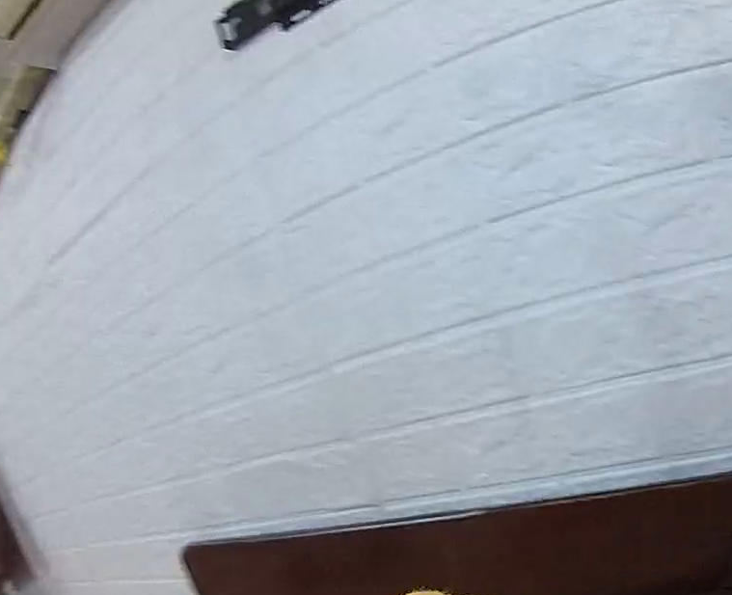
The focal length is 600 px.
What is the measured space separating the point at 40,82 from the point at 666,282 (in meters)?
0.920

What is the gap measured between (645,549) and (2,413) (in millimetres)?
1103

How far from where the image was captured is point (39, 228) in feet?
2.714

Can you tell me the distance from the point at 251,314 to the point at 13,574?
3.618 ft

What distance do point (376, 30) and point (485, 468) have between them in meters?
0.406

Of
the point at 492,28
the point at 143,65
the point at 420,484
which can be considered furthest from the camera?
the point at 143,65

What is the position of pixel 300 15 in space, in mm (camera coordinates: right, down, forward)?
(-73, -286, 549)

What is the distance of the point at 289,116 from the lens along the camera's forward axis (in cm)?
56.1

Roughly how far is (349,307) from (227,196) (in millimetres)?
188

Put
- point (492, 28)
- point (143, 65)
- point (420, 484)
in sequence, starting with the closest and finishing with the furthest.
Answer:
1. point (492, 28)
2. point (420, 484)
3. point (143, 65)

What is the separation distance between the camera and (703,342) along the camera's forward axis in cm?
39.2

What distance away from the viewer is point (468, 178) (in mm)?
473

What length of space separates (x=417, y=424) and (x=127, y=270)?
42.6 centimetres

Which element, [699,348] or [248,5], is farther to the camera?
[248,5]

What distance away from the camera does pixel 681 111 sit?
38.4 cm

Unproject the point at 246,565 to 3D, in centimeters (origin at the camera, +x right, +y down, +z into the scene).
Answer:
(-15.2, 31.1, 65.5)

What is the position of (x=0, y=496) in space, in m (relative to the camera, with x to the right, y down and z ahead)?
(-0.820, 0.358, 1.082)

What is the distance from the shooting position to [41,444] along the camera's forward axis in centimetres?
91.8

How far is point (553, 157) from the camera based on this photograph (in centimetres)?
43.4

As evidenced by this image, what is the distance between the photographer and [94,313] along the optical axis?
2.524 feet

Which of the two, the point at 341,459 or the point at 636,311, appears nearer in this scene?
the point at 636,311

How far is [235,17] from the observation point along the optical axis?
593 mm

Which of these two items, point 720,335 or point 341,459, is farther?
point 341,459
